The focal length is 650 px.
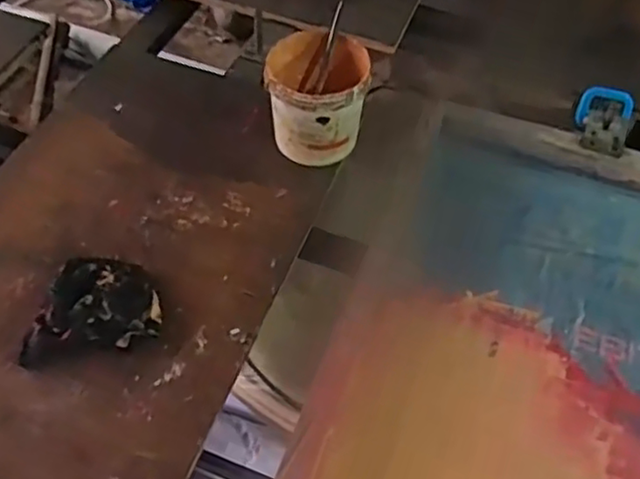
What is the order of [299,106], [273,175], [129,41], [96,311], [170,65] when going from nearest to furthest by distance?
[96,311] < [299,106] < [273,175] < [170,65] < [129,41]

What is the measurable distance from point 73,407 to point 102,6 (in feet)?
7.967

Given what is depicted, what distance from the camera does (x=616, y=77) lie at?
1.067 metres

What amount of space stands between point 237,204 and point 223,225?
1.43 inches

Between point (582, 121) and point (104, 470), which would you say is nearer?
point (104, 470)

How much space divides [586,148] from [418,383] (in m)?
0.409

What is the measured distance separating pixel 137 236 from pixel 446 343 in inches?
15.17

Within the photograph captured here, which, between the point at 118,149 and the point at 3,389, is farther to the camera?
the point at 118,149

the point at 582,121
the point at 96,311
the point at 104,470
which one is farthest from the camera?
the point at 582,121

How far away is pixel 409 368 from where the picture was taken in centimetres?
67.4

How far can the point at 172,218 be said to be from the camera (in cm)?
80.4

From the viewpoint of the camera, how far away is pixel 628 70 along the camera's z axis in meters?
1.057

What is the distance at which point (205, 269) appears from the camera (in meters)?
0.761

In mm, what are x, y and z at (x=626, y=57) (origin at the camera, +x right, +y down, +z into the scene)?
(497, -296, 1057)

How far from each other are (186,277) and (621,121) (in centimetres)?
61.8

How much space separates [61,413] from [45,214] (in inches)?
10.12

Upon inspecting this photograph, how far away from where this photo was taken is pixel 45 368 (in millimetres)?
662

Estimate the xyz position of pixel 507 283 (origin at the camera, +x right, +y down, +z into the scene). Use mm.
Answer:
(219, 52, 762)

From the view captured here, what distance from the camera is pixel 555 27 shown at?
1.097m

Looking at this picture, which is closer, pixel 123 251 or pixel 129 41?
pixel 123 251

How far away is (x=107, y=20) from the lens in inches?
103.27

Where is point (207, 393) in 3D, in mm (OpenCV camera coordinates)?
(-115, 158, 668)

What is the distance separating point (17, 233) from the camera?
767 mm
